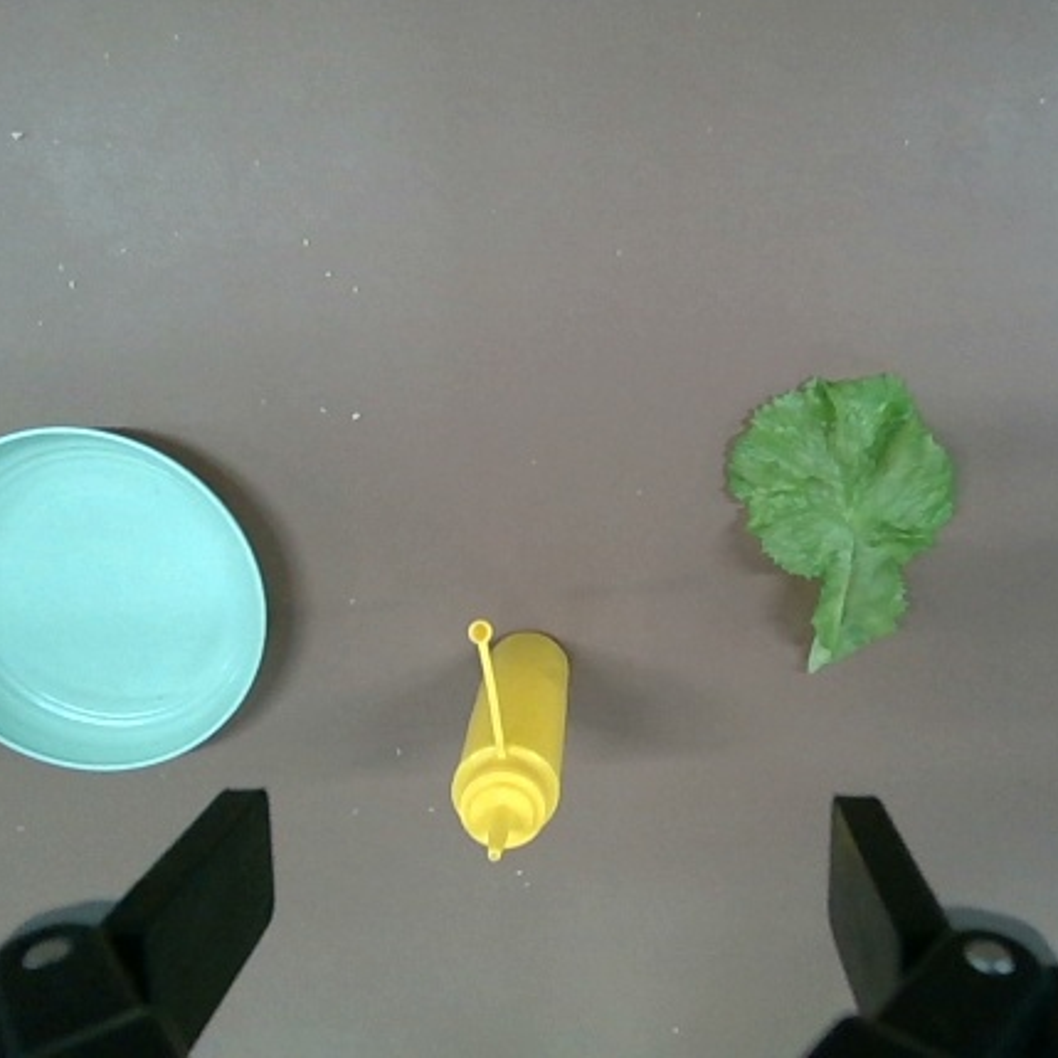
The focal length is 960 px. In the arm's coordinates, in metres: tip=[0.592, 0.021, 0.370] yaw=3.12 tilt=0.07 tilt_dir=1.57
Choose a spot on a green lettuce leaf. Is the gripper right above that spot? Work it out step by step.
Green lettuce leaf: at (839, 472)
Going straight down, the gripper lands at: (595, 456)
Error right in the picture ~ 0.134 m
Error up in the picture ~ -0.009 m
Picture right, in the arm's axes = (cos(yaw), sin(yaw)) = (cos(3.12), sin(3.12)) = (-1.000, 0.022)
Picture up, in the arm's axes = (-sin(yaw), cos(yaw)) = (-0.022, -1.000)
Move = error right * picture right + error up * picture up = 0.134 * (-1.000, 0.022) + (-0.009) * (-0.022, -1.000) = (-0.134, 0.012) m
Goal = tip + move = (0.592, 0.021) + (-0.134, 0.012) = (0.458, 0.033) m
Length of the move = sqrt((-0.134)**2 + 0.012**2) = 0.135 m
Lined up (within 0.02 m)? 0.135 >= 0.02, so no
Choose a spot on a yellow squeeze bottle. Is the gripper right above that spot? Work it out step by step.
Yellow squeeze bottle: at (509, 768)
Going straight down, the gripper lands at: (595, 456)
Error right in the picture ~ -0.037 m
Error up in the picture ~ -0.112 m
Picture right, in the arm's axes = (cos(yaw), sin(yaw)) = (cos(3.12), sin(3.12)) = (-1.000, 0.022)
Picture up, in the arm's axes = (-sin(yaw), cos(yaw)) = (-0.022, -1.000)
Move = error right * picture right + error up * picture up = -0.037 * (-1.000, 0.022) + (-0.112) * (-0.022, -1.000) = (0.039, 0.111) m
Goal = tip + move = (0.592, 0.021) + (0.039, 0.111) = (0.631, 0.132) m
Length of the move = sqrt(0.039**2 + 0.111**2) = 0.118 m
Lined up (within 0.02 m)? 0.118 >= 0.02, so no
